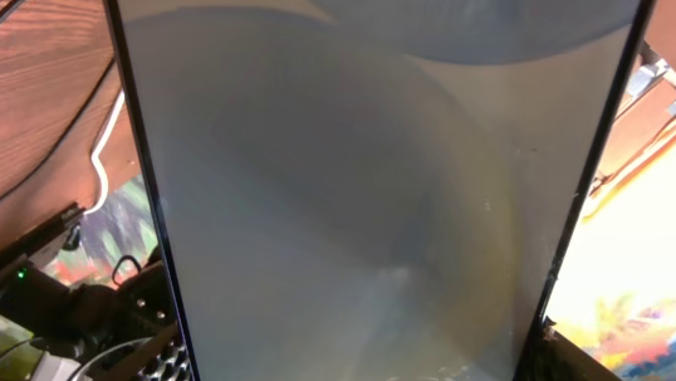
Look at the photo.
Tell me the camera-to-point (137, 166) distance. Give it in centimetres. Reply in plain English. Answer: Somewhere near 78.4 cm.
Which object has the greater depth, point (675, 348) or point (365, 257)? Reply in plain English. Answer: Point (675, 348) sits farther back.
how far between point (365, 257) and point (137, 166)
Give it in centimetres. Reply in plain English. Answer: My estimate is 81.0 cm.
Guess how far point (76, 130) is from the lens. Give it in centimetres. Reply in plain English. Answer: Somewhere near 46.3 cm.
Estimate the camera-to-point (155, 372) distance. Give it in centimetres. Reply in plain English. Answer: Point (155, 372) sits about 7.2 cm away.
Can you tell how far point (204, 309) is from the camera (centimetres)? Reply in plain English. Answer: Roughly 8.1 cm.
